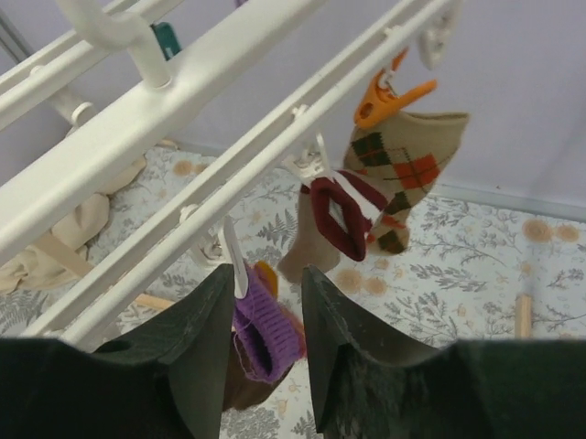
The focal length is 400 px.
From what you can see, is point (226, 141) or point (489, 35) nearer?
point (489, 35)

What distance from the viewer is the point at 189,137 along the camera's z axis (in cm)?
78.3

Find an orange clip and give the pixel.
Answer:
(386,94)

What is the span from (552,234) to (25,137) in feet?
3.052

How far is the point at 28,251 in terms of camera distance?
2.081ft

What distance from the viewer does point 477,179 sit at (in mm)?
654

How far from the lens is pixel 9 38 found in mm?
651

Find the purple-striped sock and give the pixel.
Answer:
(267,325)

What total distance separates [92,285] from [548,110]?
0.556m

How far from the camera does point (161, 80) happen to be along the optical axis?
7.06 inches

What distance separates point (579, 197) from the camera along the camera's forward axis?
2.039 ft

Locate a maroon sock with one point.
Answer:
(341,214)

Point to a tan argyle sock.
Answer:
(404, 160)

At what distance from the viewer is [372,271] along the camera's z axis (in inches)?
24.14

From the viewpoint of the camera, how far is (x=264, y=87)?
60.7cm

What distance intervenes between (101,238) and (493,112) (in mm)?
660

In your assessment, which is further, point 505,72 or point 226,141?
point 226,141

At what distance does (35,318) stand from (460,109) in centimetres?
73.8

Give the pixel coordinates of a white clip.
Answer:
(234, 251)

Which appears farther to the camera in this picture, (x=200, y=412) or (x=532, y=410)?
(x=200, y=412)

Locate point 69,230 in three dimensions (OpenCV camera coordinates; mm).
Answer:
(-374, 19, 637)

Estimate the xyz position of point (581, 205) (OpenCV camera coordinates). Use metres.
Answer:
(0.441, -0.022, 0.627)
